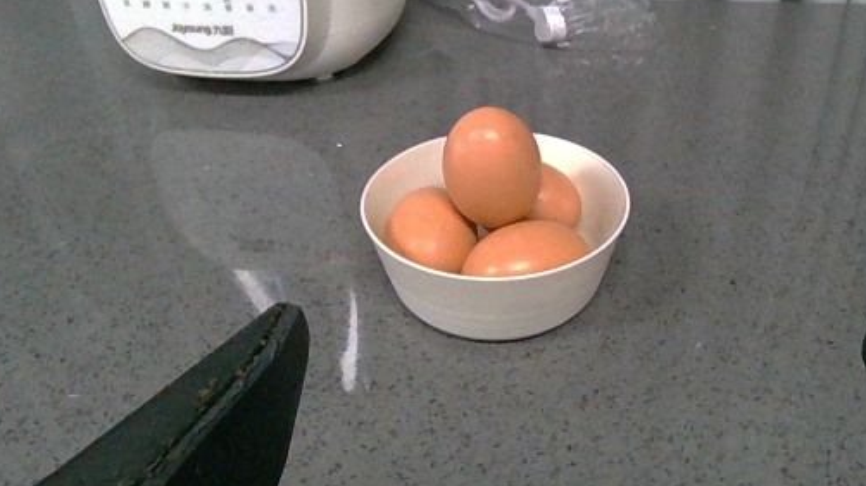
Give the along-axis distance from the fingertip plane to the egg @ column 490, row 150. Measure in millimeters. Approx. 172 millimeters.
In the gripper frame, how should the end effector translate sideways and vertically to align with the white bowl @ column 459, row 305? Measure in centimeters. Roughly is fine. You'd move 3 centimeters to the left and 12 centimeters down.
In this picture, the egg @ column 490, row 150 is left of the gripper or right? That's left.
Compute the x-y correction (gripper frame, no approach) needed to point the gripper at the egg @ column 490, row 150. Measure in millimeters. The alignment correction needed for the egg @ column 490, row 150 in the gripper frame is 19 millimeters to the left and 65 millimeters down.
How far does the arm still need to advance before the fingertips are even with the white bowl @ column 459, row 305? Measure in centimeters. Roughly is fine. 14 centimeters ahead.
